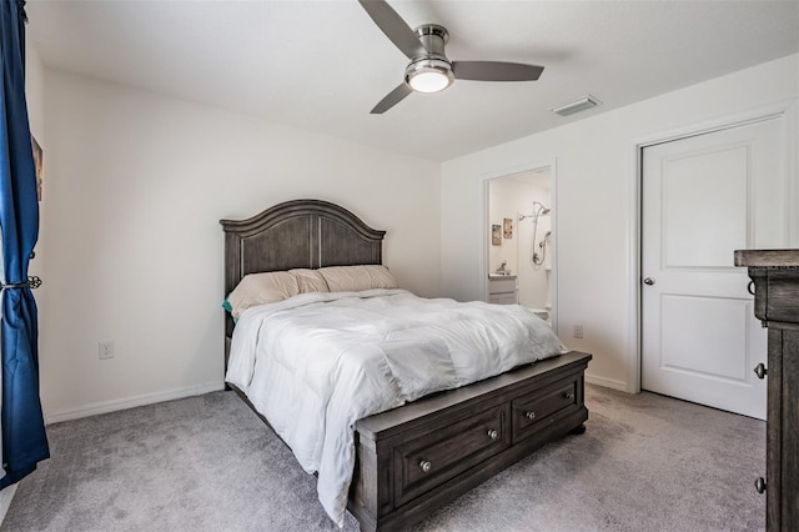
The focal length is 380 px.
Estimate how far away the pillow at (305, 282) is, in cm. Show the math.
Edge pixels: (288, 271), (328, 291)
Physical span ~ 38.9 cm
Apparent span = sqrt((328 - 288)**2 + (291 - 271)**2) = 45 px
Depth = focal length * physical span / apparent span = 380 * 38.9 / 45 = 328.5 cm
